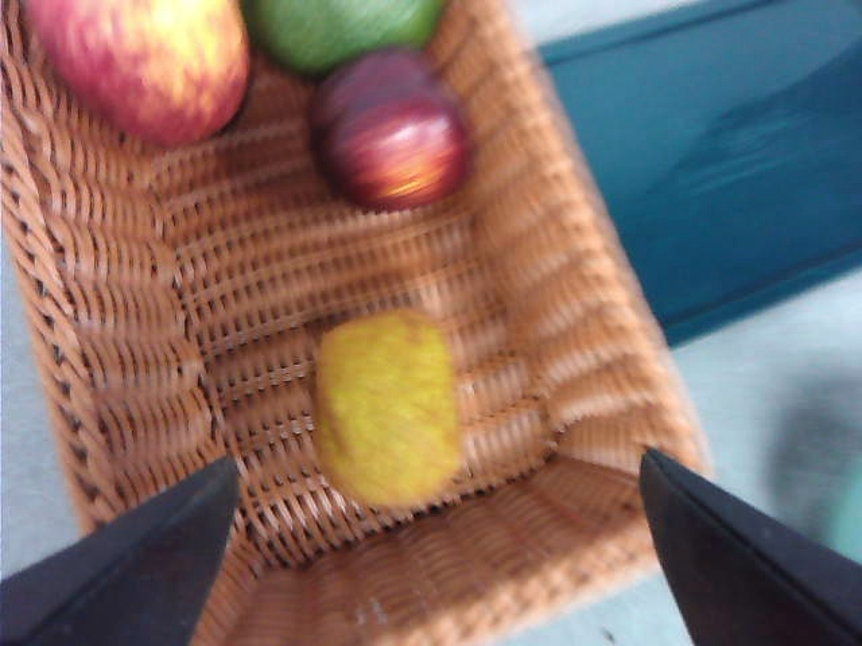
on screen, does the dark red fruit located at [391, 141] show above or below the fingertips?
The dark red fruit located at [391, 141] appears above the fingertips in the 2D image.
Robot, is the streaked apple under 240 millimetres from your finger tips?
Yes
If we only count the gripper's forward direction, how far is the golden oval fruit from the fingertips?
That'd be 77 millimetres.
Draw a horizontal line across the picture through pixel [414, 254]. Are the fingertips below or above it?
The fingertips appear below pixel [414, 254] in the picture.
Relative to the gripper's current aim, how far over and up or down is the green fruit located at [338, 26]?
Move 41 millimetres left and 96 millimetres up.
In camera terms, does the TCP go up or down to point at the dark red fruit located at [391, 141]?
Direction: up.
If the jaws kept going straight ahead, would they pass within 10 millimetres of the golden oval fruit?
No
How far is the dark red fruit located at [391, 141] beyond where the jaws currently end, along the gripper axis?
Around 130 millimetres to go.
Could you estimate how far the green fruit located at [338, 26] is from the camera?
Roughly 240 millimetres.
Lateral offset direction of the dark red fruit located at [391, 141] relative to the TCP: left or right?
I'm going with left.
